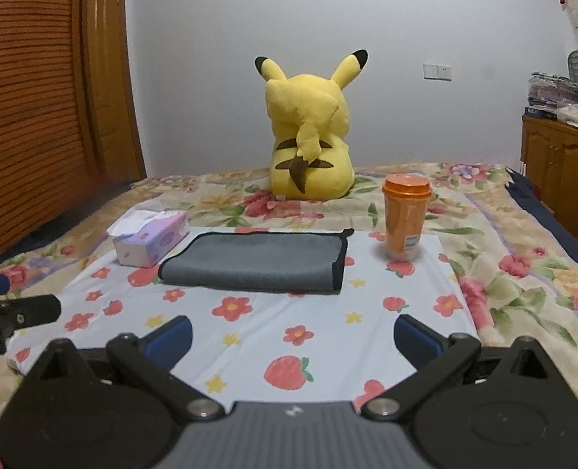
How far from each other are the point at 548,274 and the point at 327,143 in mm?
637

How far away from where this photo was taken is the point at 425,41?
4.476 ft

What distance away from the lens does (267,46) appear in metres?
1.555

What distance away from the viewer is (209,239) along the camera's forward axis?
23.82 inches

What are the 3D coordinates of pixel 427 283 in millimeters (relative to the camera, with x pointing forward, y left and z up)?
(428, -210, -73)

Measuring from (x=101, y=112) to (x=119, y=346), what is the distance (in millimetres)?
2013

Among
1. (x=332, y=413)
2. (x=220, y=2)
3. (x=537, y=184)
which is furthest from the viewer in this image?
(x=220, y=2)

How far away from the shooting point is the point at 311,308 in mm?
403

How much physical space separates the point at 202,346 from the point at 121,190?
877 mm

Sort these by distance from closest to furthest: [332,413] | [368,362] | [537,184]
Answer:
1. [332,413]
2. [368,362]
3. [537,184]

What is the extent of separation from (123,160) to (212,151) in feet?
2.039

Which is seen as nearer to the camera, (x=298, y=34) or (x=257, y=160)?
(x=298, y=34)

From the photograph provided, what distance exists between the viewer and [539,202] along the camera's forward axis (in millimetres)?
724

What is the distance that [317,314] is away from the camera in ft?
1.280

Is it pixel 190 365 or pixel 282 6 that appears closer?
pixel 190 365

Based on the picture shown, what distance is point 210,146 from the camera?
189.3 cm

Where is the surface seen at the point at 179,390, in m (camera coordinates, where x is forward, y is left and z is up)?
(0.060, 0.025, -0.035)

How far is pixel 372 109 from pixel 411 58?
15.65 inches

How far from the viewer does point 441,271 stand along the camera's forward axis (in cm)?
45.1

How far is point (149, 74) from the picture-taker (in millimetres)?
1735

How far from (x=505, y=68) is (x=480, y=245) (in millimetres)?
1559

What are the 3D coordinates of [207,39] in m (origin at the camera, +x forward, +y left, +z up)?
(1.577, 0.507, 1.214)
